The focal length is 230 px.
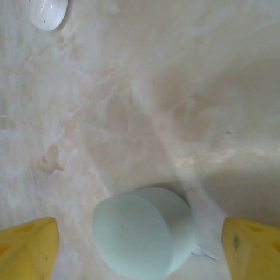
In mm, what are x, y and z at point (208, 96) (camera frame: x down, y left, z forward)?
(-20, -31, 103)

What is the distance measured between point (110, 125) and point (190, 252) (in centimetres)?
8.9

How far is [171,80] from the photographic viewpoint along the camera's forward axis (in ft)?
0.382

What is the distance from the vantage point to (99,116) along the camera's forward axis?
16.1 cm

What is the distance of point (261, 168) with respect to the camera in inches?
3.49

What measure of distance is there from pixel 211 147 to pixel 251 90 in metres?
0.029

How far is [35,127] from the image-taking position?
24.2 centimetres

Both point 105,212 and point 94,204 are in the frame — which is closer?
point 105,212

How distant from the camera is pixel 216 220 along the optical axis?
4.07 inches

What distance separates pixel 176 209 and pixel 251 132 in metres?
0.047

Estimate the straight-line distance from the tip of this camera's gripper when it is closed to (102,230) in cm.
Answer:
3.8

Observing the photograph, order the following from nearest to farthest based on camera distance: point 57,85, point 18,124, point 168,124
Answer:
point 168,124
point 57,85
point 18,124

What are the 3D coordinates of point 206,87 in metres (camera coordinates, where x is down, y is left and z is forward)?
(-0.023, -0.030, 0.103)

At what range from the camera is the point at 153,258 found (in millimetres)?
98

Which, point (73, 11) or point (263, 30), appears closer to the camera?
point (263, 30)

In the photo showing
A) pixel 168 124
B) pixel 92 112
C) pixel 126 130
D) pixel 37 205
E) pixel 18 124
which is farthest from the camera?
pixel 18 124

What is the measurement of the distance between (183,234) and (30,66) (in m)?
0.229

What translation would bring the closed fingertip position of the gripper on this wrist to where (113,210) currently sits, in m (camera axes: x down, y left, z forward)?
(-0.001, 0.014, 0.022)

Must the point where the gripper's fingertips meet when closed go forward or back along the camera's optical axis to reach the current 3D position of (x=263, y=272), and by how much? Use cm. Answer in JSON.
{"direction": "back", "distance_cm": 2.8}

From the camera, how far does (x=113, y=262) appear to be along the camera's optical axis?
0.382 feet

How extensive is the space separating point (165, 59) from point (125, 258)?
101mm

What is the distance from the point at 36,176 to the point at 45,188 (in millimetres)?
24

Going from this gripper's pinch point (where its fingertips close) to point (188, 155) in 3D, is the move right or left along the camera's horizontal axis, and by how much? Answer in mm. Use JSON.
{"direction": "right", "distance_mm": 23}

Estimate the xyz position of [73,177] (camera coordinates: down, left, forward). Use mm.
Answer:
(32, 56, 192)

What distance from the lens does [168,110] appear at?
119 millimetres

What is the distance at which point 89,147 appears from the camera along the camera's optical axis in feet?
0.566

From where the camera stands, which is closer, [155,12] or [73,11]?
[155,12]
